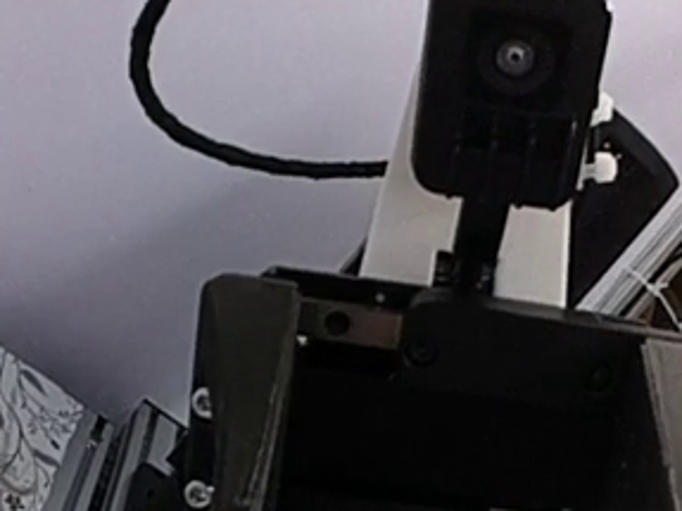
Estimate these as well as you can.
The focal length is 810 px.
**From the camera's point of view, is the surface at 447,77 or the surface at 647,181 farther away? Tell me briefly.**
The surface at 647,181 is the more distant one.

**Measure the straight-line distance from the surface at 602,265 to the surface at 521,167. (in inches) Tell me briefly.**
Straight line: 4.1 in.

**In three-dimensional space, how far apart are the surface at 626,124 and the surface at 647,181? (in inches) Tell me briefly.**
Close to 0.8 in.

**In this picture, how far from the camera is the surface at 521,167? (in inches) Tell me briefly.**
The depth is 6.7 in.

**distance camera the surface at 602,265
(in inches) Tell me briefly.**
The camera is 10.2 in from the surface at 602,265.

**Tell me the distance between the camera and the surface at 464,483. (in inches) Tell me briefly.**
I'd estimate 7.4 in.

